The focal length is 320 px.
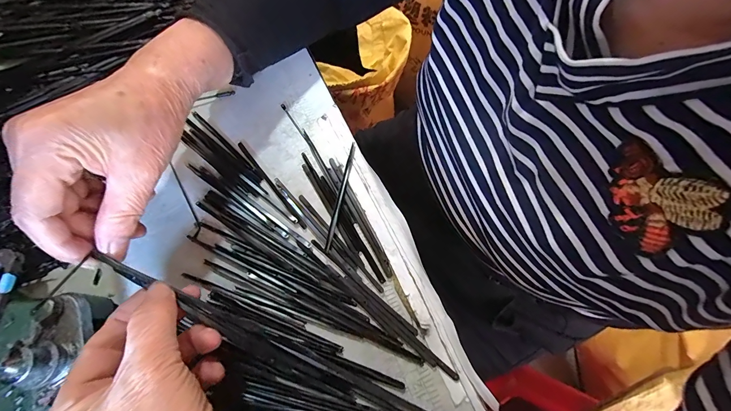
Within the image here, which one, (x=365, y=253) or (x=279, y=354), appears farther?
(x=365, y=253)

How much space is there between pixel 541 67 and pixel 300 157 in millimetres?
186

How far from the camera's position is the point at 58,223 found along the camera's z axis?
0.541ft

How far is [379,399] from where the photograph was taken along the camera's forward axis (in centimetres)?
20.5

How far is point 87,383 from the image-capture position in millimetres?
150

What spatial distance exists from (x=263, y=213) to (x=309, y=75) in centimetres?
14.6

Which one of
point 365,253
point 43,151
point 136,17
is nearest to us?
point 43,151

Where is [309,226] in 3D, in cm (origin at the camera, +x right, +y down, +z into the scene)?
(-4.4, 1.6, 24.9)

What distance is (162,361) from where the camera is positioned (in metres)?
0.142

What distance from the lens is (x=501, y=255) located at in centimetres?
24.8

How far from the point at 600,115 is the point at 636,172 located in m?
0.034

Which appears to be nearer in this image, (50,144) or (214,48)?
(50,144)

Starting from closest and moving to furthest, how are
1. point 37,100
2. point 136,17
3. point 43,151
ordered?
point 43,151 → point 37,100 → point 136,17

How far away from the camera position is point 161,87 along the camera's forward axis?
0.197 meters

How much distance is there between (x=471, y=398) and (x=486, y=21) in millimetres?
240

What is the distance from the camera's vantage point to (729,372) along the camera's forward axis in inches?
5.36

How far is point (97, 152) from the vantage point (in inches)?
6.71

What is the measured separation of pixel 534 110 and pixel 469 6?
8.3 cm

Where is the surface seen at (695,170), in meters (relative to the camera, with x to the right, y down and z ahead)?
(0.133, -0.014, 0.129)

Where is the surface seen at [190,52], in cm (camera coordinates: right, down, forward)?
(-11.6, -10.2, 21.1)

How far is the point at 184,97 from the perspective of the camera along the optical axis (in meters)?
0.211

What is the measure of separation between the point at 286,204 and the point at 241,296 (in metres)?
0.077

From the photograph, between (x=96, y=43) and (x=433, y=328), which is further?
(x=96, y=43)
